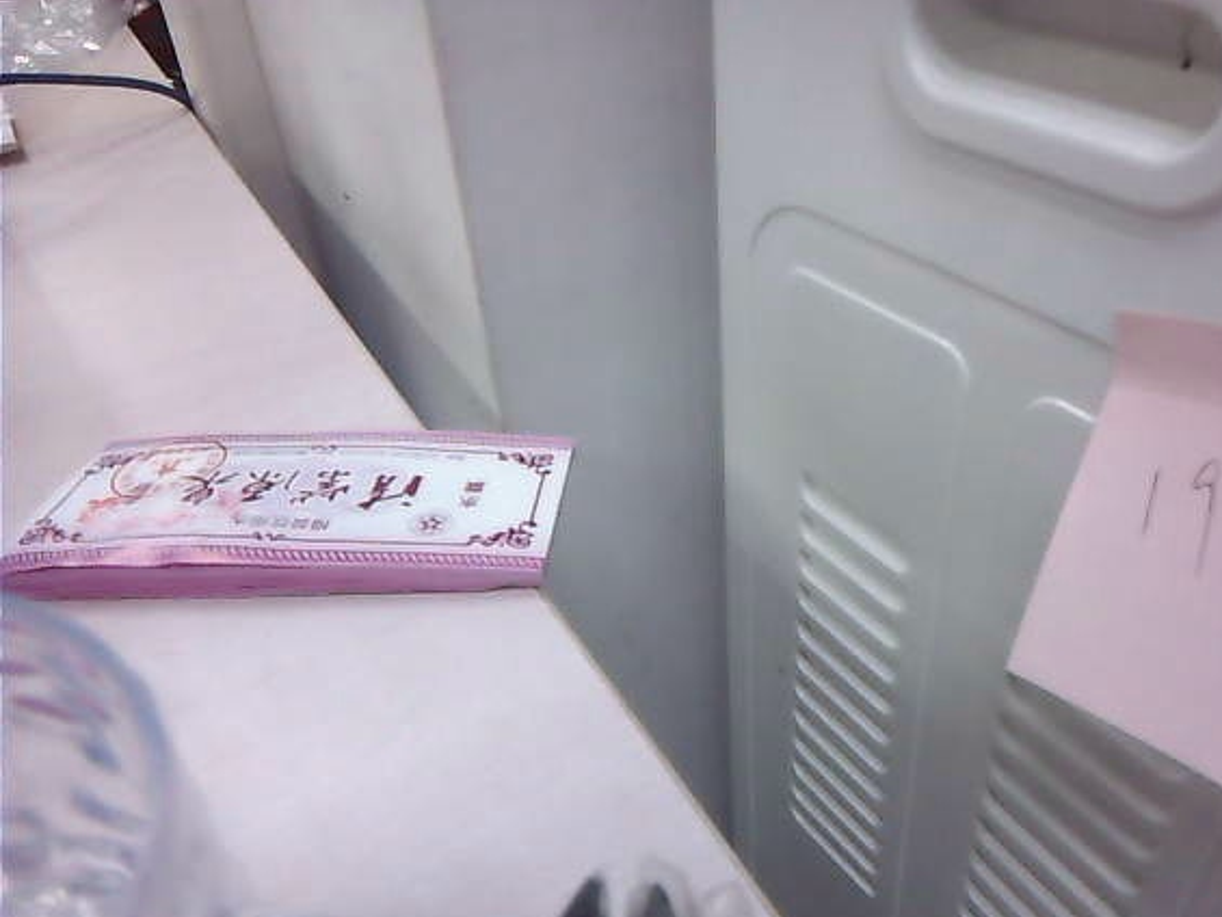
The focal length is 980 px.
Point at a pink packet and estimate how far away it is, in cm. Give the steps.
Position in the image: (295, 511)
Edges: (32, 519), (559, 509)
Apparent size = √((559 − 32)² + (519 − 509)²) = 527 px
Actual size ≈ 13.3 cm
Depth = focal length × actual size / apparent size = 980 × 13.3 / 527 = 24.7 cm
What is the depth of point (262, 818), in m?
0.190
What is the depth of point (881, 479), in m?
0.274
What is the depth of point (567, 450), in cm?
27.3
